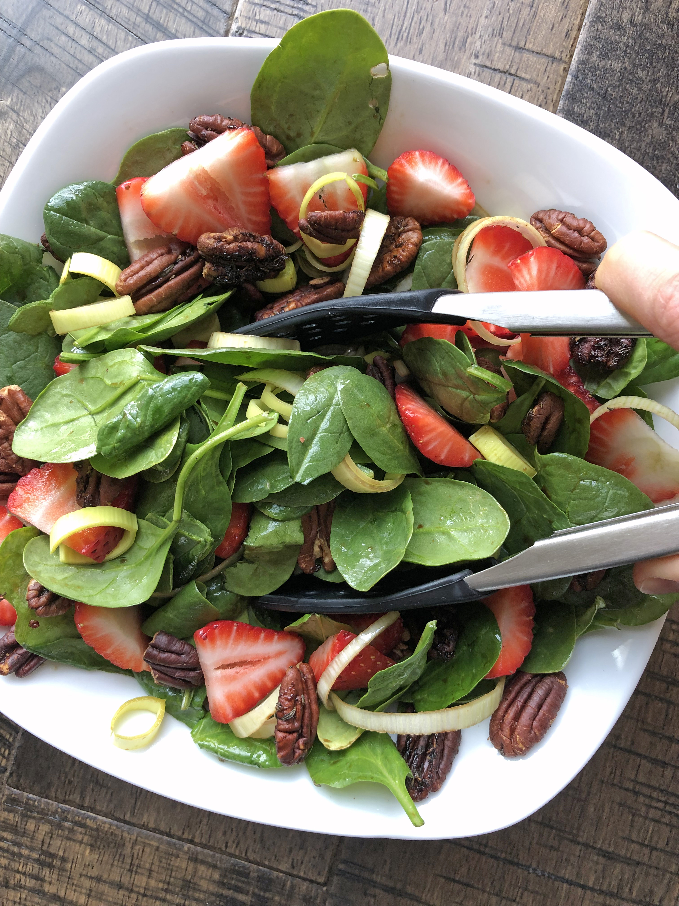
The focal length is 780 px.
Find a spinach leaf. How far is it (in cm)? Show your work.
Position in the image: (82, 407)
Endpoints: (17, 454), (144, 358)
Apparent span = √((144 − 17)² + (454 − 358)²) = 159 px
Physical span ≈ 5.4 cm
Distance from the camera = focal length × physical span / apparent span = 780 × 5.4 / 159 = 26.5 cm
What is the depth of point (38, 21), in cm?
31.9
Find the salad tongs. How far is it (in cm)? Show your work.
Position in the image: (450, 311)
Endpoints: (240, 329), (645, 329)
Apparent span = 645 − 240 = 405 px
Physical span ≈ 12.8 cm
Distance from the camera = focal length × physical span / apparent span = 780 × 12.8 / 405 = 24.7 cm
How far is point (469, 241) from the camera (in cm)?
27.4
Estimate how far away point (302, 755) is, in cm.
27.5
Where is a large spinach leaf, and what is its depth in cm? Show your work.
Position in the image: (453, 522)
Endpoints: (413, 516), (508, 531)
Apparent span = √((508 − 413)² + (531 − 516)²) = 96 px
Physical span ≈ 3.3 cm
Distance from the camera = focal length × physical span / apparent span = 780 × 3.3 / 96 = 26.8 cm
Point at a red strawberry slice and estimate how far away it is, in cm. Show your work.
Position in the image: (212, 189)
Endpoints: (146, 214), (265, 168)
Apparent span = √((265 − 146)² + (214 − 168)²) = 128 px
Physical span ≈ 4.4 cm
Distance from the camera = focal length × physical span / apparent span = 780 × 4.4 / 128 = 26.8 cm
